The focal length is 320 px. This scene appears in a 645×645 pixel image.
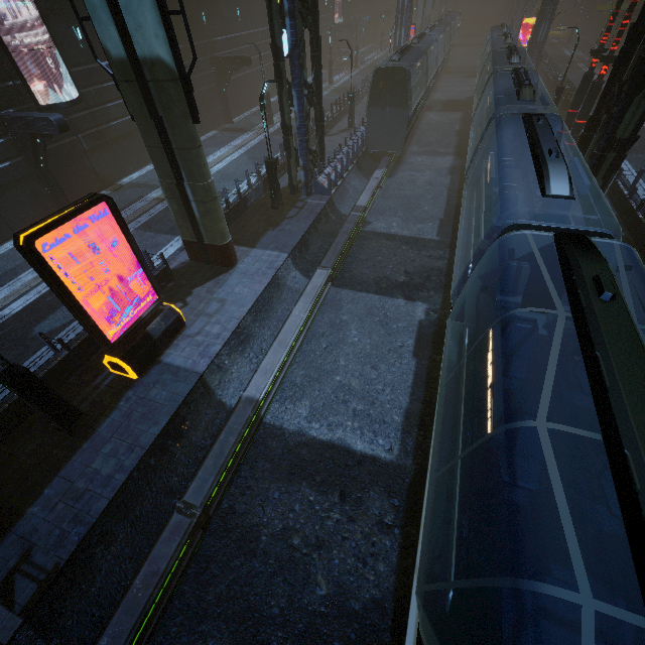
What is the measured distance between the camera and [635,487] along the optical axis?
2.71 metres

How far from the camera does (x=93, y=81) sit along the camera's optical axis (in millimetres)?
18844

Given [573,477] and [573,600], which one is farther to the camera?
[573,477]

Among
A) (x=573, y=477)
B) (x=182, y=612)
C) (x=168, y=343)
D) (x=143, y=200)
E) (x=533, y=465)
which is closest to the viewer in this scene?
(x=533, y=465)

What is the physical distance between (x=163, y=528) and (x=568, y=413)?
8.65 meters

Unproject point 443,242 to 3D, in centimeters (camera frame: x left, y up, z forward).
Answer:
(-618, 408, 1642)

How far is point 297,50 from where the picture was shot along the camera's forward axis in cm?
1382

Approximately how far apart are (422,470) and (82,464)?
891 cm

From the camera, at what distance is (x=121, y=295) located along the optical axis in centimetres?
1138

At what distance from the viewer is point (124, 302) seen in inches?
456

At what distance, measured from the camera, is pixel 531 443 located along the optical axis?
4199 mm

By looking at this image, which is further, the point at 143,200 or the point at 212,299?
the point at 143,200

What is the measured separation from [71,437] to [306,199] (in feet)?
49.6

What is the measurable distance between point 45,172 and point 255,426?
18.4 meters

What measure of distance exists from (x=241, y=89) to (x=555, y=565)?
130ft

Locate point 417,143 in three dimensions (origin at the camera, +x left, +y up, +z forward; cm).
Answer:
(-794, 1492, 2689)

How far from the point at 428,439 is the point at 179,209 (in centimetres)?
1198

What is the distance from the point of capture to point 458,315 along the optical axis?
8492 millimetres

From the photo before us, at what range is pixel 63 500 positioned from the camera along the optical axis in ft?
25.2

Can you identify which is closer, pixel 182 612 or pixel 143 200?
pixel 182 612

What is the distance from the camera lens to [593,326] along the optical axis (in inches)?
155

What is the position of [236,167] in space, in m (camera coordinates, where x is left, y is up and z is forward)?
(5.95, 10.68, 22.27)

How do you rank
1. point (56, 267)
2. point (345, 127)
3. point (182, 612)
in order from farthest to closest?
point (345, 127)
point (56, 267)
point (182, 612)
